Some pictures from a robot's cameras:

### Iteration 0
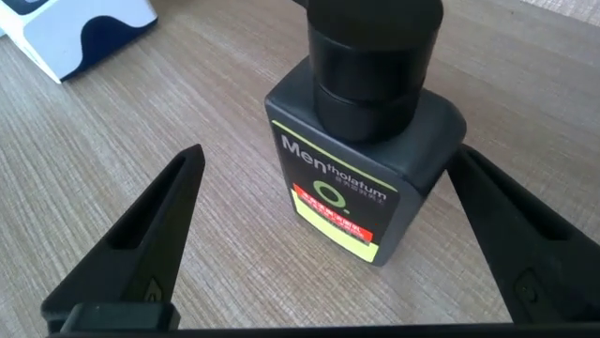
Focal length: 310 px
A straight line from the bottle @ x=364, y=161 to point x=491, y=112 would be 18 cm long.

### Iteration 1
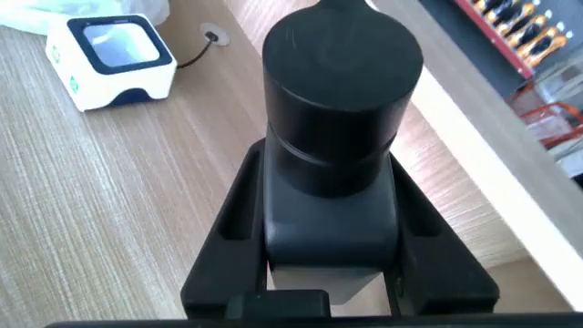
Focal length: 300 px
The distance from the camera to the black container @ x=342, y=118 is 6 cm.
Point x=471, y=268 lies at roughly 7 cm from the camera.
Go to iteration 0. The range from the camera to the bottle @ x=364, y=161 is 10 cm.
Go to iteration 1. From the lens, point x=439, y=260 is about 8 cm away.
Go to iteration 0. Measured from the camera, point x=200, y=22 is 31 cm away.
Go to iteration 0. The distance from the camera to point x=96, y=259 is 7 cm.
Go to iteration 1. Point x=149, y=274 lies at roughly 30 cm from the camera.
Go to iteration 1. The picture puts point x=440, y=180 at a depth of 42 cm.
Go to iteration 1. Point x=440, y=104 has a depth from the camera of 26 cm.
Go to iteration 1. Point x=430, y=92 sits 27 cm from the camera.
